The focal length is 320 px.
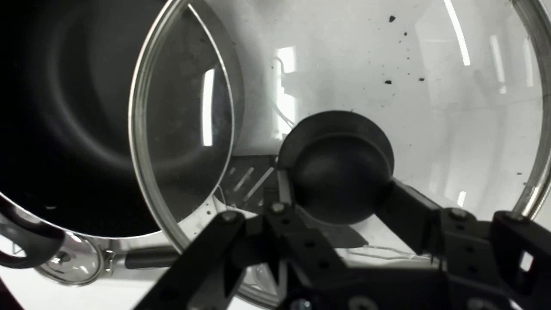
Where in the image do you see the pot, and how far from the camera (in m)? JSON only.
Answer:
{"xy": [86, 129], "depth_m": 0.391}

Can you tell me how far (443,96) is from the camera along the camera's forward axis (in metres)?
0.333

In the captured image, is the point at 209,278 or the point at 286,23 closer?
the point at 209,278

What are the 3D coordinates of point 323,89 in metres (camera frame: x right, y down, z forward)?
(0.049, -0.072, 0.339)

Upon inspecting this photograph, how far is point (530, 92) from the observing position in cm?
32.8

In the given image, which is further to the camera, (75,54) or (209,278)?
(75,54)

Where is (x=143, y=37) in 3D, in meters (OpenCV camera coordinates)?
(-0.146, -0.129, 0.345)

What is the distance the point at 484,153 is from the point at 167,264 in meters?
0.421

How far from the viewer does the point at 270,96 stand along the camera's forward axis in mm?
345

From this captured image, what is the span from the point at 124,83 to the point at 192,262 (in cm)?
33.6

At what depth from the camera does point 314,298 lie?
0.273 feet

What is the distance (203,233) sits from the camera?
10.7 cm

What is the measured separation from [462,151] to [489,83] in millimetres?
77

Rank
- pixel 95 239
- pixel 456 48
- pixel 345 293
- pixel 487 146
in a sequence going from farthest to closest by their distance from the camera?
pixel 95 239
pixel 487 146
pixel 456 48
pixel 345 293

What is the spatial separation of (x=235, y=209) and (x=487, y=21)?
0.332 m

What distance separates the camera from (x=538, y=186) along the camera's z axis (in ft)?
0.618

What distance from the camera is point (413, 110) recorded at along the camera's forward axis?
0.342m

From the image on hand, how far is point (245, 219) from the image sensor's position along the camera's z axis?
11.7 cm
